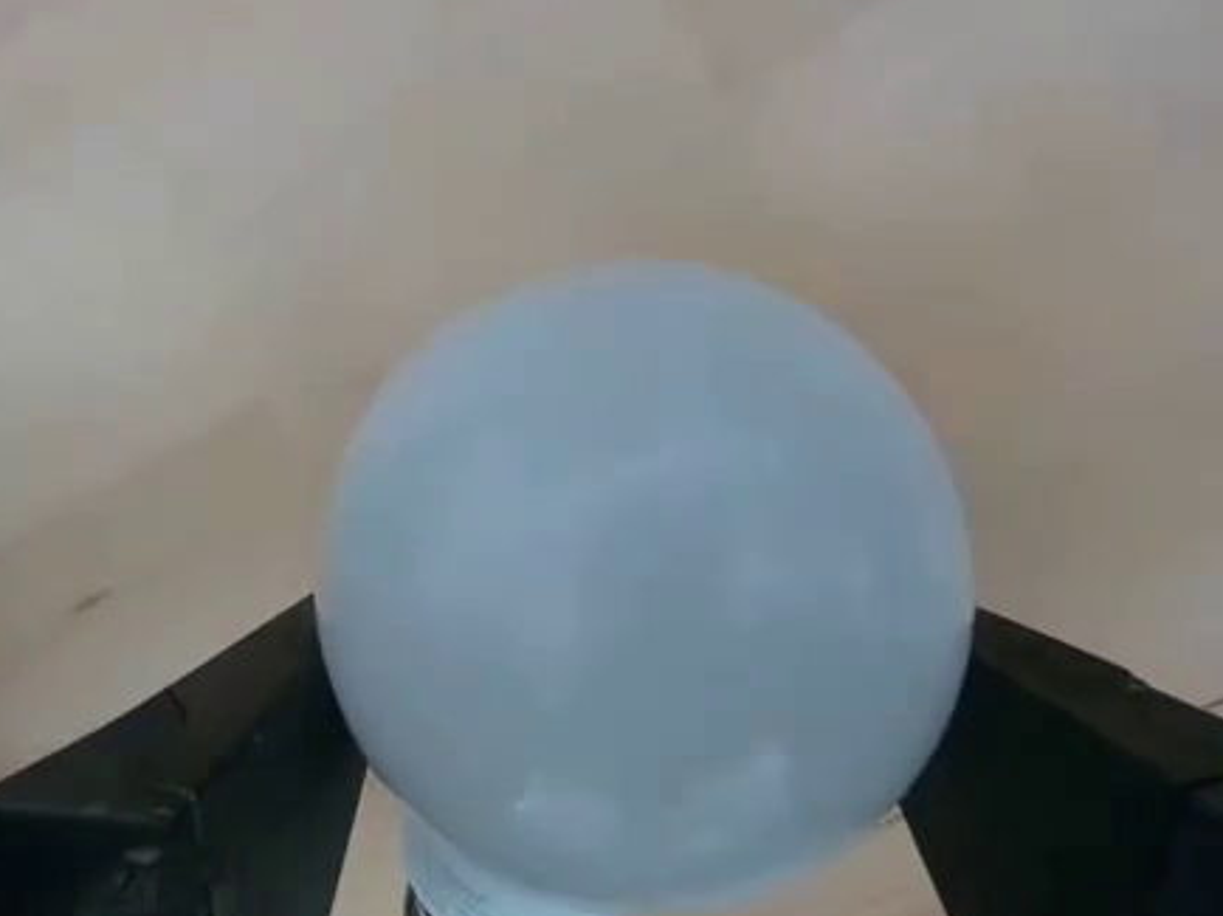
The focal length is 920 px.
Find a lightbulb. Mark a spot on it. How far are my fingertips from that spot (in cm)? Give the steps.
Where the fingertips would meet: pixel (615, 619), depth ≈ 11.0 cm
Lightbulb: pixel (638, 579), depth ≈ 6.9 cm
Ahead = object depth - fingertip depth = 6.9 - 11.0 = -4.1 cm
Right of the fingertips ≈ -0.2 cm
Down from the fingertips ≈ -1.0 cm
Distance = √(ahead² + right² + down²) = √((-4.1)² + (-0.2)² + (-1.0)²) = 4.2 cm
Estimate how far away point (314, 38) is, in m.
0.097
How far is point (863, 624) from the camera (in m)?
0.072
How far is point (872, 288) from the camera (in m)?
0.098
